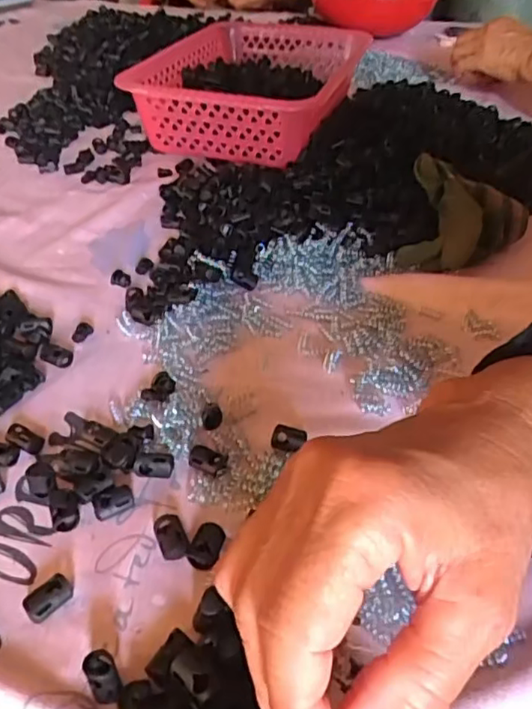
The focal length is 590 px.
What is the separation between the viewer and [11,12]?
1084 millimetres

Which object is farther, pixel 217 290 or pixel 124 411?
pixel 217 290

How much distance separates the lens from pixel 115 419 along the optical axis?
351 millimetres

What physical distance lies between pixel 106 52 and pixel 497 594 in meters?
0.82

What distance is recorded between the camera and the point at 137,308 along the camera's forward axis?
1.381 ft

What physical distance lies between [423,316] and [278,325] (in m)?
0.11

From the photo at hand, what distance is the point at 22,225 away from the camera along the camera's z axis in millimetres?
515

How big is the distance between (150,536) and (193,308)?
17.5 centimetres

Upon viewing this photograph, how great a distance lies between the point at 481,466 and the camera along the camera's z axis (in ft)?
0.62

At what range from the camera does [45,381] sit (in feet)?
1.22

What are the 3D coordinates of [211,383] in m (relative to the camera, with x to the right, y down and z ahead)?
(-0.034, 0.018, 0.374)

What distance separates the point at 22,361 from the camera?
15.09 inches

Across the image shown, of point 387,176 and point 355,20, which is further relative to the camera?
point 355,20

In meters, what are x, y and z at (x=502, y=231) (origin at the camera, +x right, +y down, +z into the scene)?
(0.194, -0.101, 0.480)

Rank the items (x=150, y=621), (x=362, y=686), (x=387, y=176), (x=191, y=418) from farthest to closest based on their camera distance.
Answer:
(x=387, y=176) → (x=191, y=418) → (x=150, y=621) → (x=362, y=686)

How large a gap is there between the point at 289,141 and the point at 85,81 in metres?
0.33

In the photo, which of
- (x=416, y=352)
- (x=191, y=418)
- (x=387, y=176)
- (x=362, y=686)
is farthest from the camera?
(x=387, y=176)

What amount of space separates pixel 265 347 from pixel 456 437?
21.0 cm

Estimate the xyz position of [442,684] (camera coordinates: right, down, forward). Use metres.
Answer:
(0.051, 0.096, 0.171)

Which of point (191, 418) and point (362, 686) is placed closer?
point (362, 686)

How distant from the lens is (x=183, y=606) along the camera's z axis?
26.9 centimetres

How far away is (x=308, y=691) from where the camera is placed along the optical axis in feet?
0.53
